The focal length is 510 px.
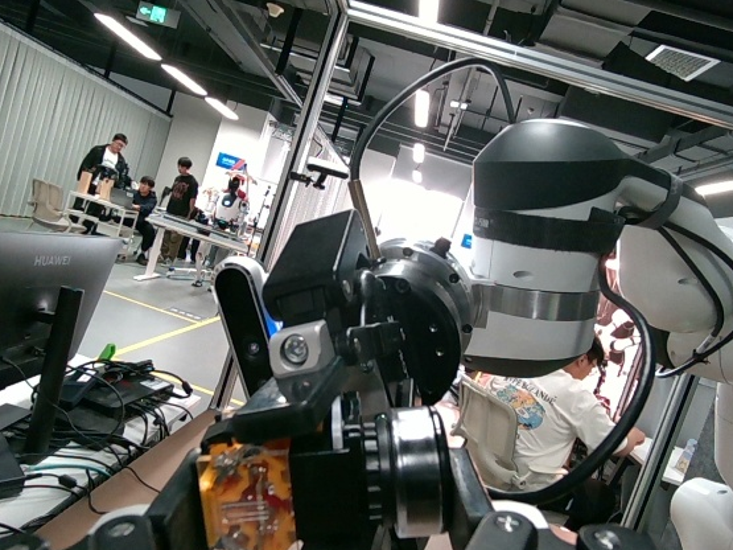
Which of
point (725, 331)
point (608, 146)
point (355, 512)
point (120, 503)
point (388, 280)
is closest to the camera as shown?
point (355, 512)

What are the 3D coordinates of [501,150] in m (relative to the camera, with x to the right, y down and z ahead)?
(0.082, -0.076, 0.312)

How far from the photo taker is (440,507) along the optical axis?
0.132 metres

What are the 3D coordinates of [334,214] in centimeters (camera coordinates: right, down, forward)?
(-1.4, -2.6, 22.1)

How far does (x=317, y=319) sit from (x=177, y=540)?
0.241 feet

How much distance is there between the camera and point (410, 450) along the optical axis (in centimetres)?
13.4

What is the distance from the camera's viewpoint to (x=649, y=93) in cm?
128.1

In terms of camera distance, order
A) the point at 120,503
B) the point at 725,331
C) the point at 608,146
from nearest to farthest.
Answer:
the point at 608,146 < the point at 725,331 < the point at 120,503

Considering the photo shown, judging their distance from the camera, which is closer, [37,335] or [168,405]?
[37,335]

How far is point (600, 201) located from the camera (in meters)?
0.297

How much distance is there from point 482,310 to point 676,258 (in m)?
0.209

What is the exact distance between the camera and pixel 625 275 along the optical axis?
444mm

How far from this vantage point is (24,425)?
0.997 meters

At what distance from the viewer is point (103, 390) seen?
1.165 m

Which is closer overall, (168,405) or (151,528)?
(151,528)

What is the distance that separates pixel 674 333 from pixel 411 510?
44.1 centimetres

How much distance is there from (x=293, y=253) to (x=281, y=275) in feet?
0.065

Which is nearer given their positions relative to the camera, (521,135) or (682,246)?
(521,135)

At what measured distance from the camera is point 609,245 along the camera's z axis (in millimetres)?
306

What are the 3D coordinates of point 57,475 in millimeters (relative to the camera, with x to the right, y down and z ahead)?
(-555, 359, 907)

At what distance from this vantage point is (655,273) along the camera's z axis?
423 millimetres

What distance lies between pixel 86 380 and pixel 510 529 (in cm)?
126.2

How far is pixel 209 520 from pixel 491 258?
0.228 meters
